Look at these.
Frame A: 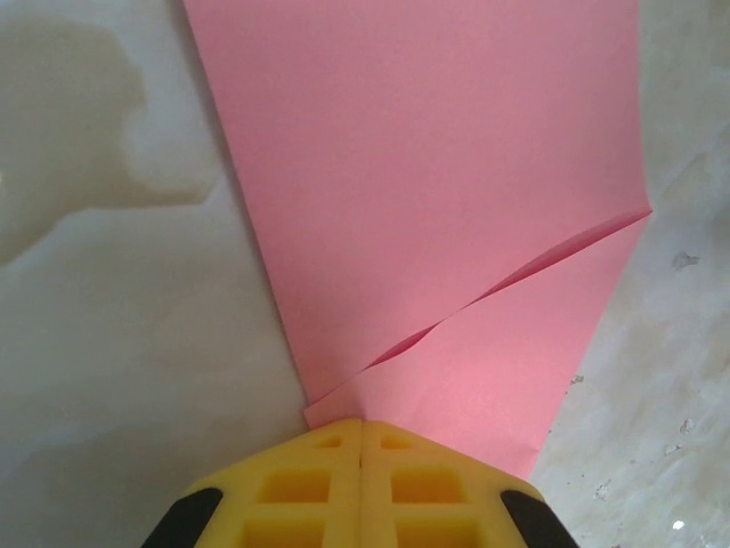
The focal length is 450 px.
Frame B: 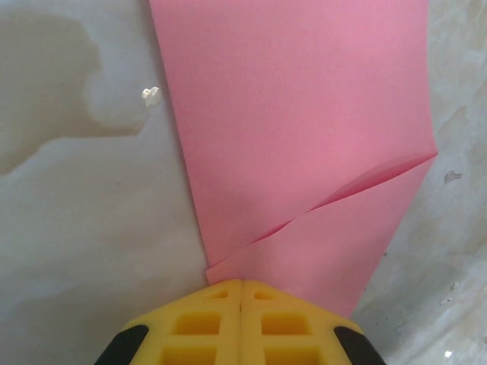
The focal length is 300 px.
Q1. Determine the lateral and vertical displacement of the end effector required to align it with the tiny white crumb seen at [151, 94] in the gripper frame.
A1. left: 2.0 centimetres, up: 6.1 centimetres

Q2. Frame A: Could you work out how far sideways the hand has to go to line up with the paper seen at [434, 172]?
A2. right: 1.3 centimetres

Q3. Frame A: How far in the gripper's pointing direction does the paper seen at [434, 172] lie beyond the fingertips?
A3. 1.6 centimetres

